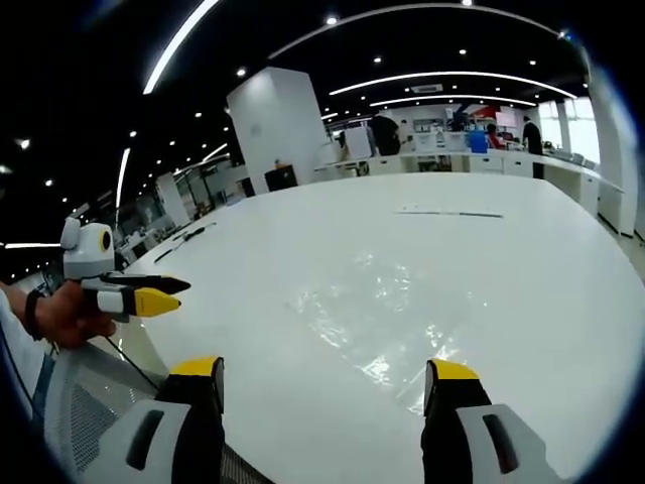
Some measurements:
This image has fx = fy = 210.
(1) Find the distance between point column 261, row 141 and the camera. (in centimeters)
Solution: Estimated at 244.5 centimeters.
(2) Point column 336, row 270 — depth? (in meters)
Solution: 0.357 meters from the camera.
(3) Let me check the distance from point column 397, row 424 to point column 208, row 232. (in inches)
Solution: Approximately 41.5 inches.
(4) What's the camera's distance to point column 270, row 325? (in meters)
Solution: It's 0.276 meters away.
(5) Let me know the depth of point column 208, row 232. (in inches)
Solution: About 36.6 inches.
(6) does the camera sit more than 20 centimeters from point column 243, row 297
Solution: yes
